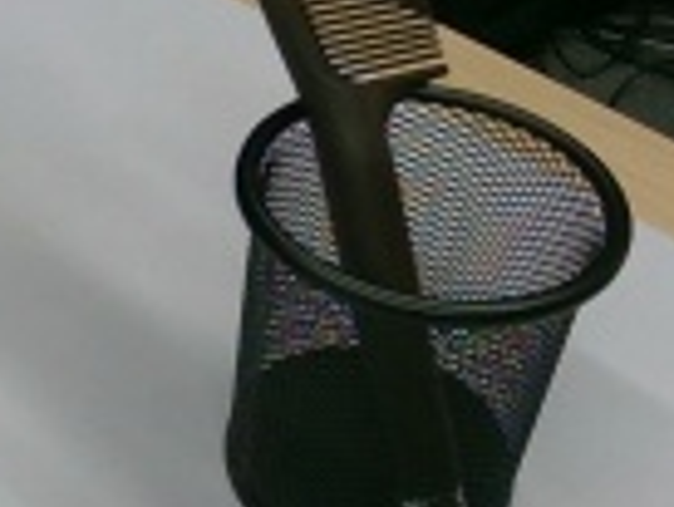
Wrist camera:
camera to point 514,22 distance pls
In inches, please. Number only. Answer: 69.9
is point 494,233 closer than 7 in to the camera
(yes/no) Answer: no
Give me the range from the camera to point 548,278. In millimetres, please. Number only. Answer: 277
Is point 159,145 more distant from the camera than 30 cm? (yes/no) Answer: yes
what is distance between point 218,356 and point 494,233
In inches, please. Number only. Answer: 3.8
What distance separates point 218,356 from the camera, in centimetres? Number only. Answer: 33.5
